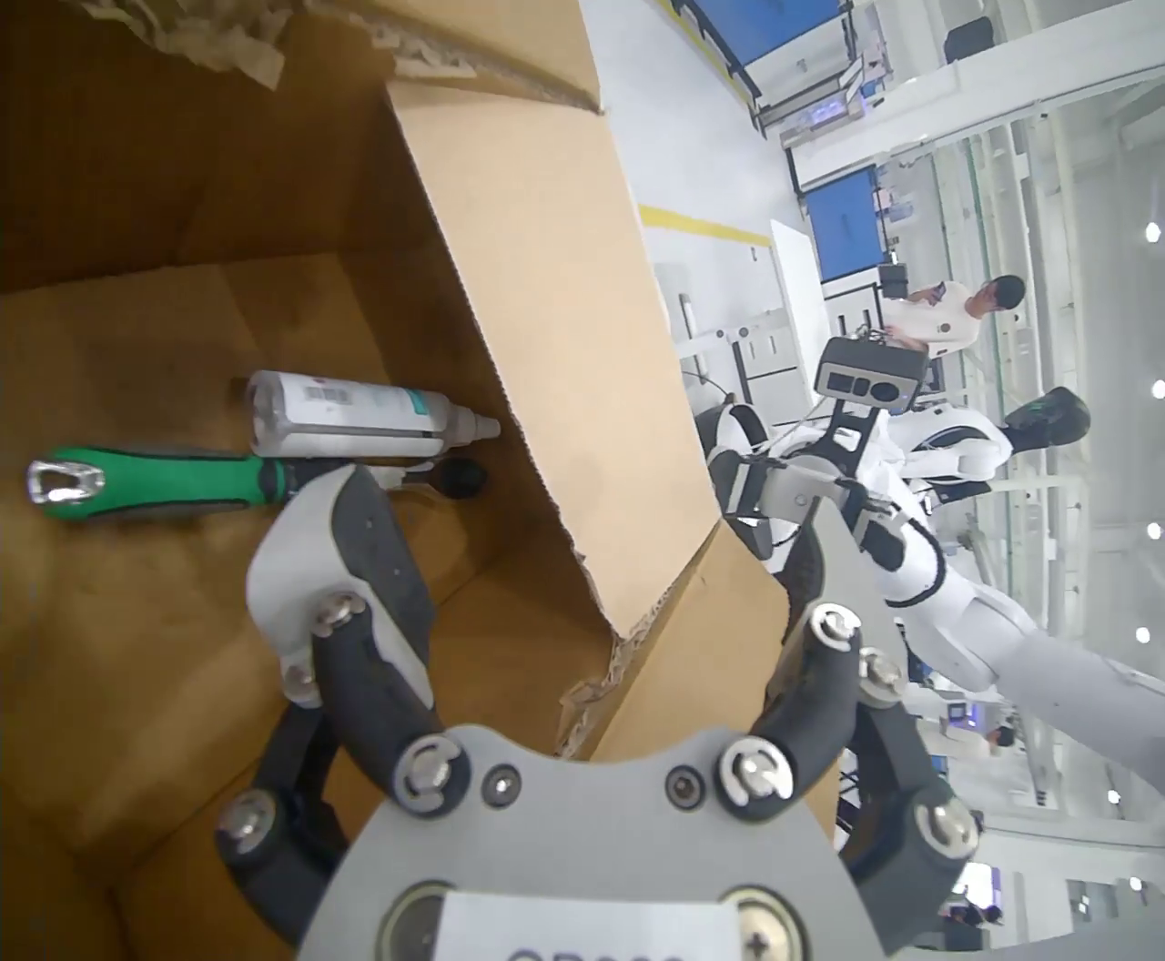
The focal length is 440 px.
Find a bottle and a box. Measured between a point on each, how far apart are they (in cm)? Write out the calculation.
Bottle: at (301, 415), depth: about 18.9 cm
Box: at (459, 198), depth: about 14.5 cm
Offset across the image: about 10.8 cm
Depth offset = 18.9 - 14.5 = 4.4 cm
Total distance = sqrt(offset across the image^2 + depth offset^2) = sqrt(10.8^2 + 4.4^2) = 11.7 cm
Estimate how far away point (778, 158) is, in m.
5.285
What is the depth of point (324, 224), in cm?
20.5
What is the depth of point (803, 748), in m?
0.063
